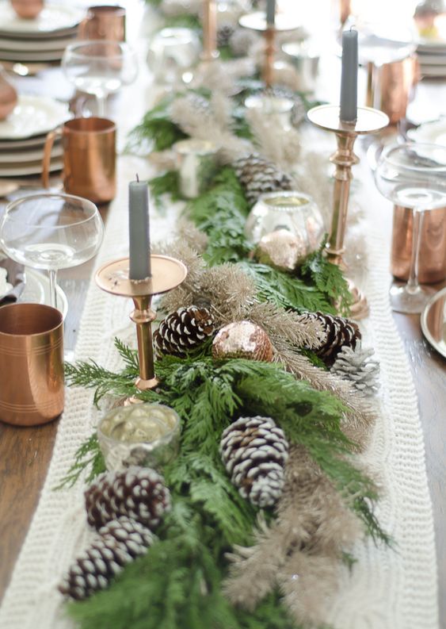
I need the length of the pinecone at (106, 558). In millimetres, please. It's about 82 mm long.
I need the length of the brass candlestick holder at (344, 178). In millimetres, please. It's about 225 mm long.
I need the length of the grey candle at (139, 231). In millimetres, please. It's about 84 mm long.
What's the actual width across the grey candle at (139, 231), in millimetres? 18 mm, roughly.
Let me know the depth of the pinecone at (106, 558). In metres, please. Depth: 1.074 m.
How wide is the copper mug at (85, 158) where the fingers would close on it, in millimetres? Best guess: 98 mm.
